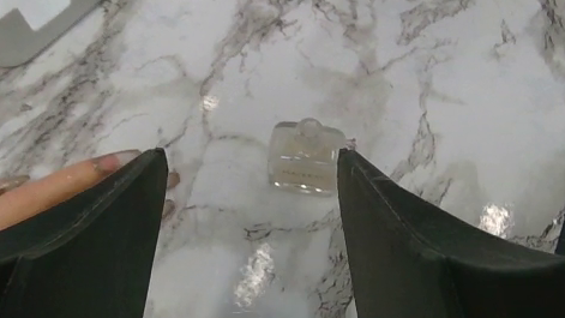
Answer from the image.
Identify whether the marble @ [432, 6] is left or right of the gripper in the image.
Right
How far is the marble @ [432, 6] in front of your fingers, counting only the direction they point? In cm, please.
17 centimeters
